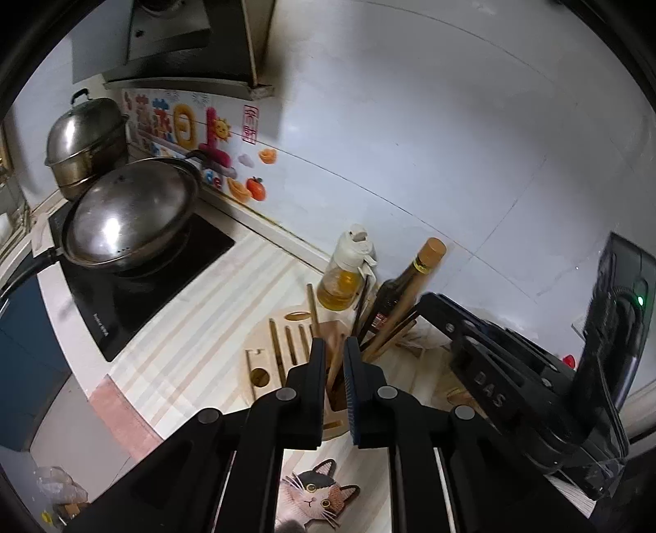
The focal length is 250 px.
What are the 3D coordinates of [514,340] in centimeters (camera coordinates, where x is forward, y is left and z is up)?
(14.3, -13.5, -4.5)

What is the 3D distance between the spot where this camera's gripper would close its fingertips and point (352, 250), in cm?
27.8

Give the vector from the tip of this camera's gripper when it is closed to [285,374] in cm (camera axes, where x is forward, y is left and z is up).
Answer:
(9.6, 4.2, -5.7)

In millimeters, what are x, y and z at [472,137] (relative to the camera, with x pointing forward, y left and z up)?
(249, -185, 182)

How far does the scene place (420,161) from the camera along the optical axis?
0.312 m

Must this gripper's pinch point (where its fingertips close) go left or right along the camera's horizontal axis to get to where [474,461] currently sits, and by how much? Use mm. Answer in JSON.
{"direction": "right", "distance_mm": 39}

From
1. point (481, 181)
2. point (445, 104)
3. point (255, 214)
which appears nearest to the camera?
point (445, 104)

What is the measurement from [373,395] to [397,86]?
1.146 ft

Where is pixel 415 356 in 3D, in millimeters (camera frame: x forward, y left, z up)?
(492, -181, -163)

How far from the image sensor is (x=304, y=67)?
28.4cm

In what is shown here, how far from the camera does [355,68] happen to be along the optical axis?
257 millimetres

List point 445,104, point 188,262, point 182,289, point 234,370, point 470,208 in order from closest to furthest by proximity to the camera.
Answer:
point 445,104
point 470,208
point 234,370
point 182,289
point 188,262

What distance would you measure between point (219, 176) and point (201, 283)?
27.6 cm

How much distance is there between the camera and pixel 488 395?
0.087 metres

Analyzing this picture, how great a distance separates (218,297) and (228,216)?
0.247m

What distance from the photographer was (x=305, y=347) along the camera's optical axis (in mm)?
248

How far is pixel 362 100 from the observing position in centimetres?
28.9

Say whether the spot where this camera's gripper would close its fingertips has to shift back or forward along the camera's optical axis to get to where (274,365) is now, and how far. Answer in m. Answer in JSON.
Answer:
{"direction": "forward", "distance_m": 0.096}

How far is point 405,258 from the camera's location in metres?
0.441

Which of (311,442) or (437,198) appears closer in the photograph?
(311,442)

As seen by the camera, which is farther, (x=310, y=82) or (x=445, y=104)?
(x=310, y=82)

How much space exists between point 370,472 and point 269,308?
0.365 meters

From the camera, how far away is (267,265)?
545mm

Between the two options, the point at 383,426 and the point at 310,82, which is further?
the point at 310,82

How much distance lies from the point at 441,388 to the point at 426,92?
1.732ft

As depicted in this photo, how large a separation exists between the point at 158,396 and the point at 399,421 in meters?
0.443

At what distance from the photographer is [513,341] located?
0.144 meters
